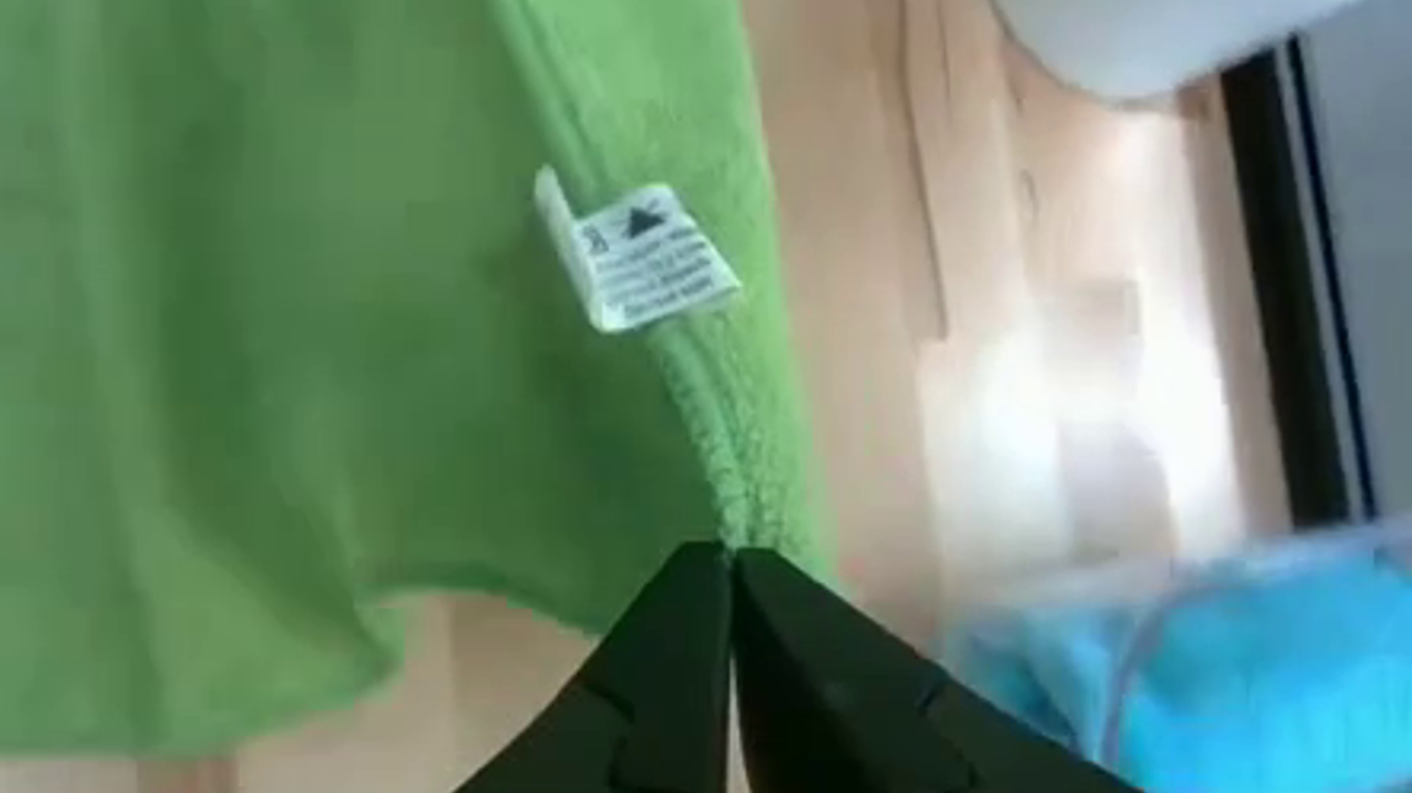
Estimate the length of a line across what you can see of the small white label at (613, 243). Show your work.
Real size ≈ 1.7 cm
Edge pixels: (566, 265), (688, 210)
Apparent size = √((688 − 566)² + (265 − 210)²) = 134 px
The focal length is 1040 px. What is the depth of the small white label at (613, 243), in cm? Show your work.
Distance from the camera = focal length × real size ÷ apparent size = 1040 × 1.7 ÷ 134 = 13.2 cm
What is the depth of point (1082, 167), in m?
0.31
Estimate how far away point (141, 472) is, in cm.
20.5
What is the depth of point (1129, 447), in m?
0.31
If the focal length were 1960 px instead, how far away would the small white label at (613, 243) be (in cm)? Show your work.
Distance from the camera = focal length × real size ÷ apparent size = 1960 × 1.7 ÷ 134 = 24.9 cm
